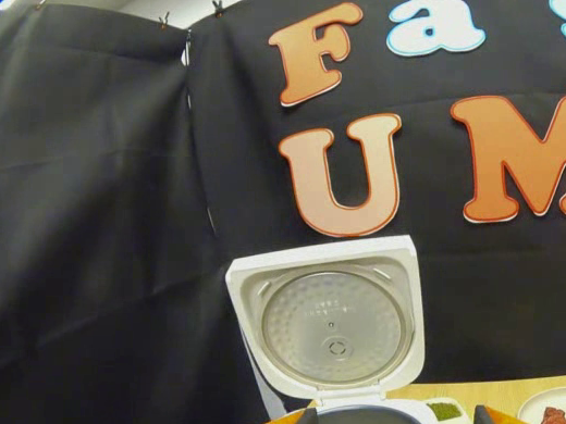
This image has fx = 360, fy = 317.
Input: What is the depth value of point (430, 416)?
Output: 34.6 cm
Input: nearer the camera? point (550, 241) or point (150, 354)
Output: point (550, 241)
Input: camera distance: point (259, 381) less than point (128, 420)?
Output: no
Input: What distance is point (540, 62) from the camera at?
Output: 54.3 cm
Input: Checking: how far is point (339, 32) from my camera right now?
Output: 84.9 cm
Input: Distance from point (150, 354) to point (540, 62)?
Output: 118.3 cm
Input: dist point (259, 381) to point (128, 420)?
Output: 56.8 cm
